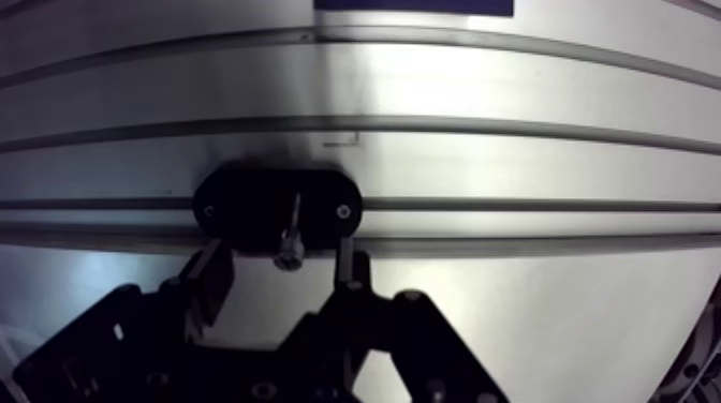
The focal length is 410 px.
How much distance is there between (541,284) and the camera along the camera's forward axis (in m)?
0.260

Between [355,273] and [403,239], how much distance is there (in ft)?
0.375

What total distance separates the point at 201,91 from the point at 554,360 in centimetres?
32.7

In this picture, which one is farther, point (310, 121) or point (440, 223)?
point (440, 223)

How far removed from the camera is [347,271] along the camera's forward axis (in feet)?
0.484

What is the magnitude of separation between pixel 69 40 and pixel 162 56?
2.88 inches

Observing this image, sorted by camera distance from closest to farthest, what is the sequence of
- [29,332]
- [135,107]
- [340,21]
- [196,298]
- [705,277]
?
[196,298]
[340,21]
[135,107]
[705,277]
[29,332]

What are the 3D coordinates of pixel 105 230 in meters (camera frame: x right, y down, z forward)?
(-0.184, 0.013, 0.261)

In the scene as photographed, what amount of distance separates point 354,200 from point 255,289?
0.308 feet

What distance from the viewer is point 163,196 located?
0.248 m

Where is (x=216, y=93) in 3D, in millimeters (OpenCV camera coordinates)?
(-79, -67, 217)

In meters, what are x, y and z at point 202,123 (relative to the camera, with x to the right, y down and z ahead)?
(-0.091, -0.053, 0.228)

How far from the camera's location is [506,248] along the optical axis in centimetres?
25.4

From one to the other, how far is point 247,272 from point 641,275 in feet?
0.953

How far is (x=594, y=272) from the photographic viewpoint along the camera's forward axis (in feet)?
0.841

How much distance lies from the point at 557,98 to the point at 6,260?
44.2 centimetres

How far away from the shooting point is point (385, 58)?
208 millimetres

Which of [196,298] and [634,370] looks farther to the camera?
[634,370]

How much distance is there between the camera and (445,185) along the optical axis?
24.1 centimetres

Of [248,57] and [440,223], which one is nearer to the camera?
[248,57]

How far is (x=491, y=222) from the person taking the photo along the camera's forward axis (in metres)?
0.253

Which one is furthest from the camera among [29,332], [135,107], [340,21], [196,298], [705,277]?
[29,332]

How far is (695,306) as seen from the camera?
0.897 ft
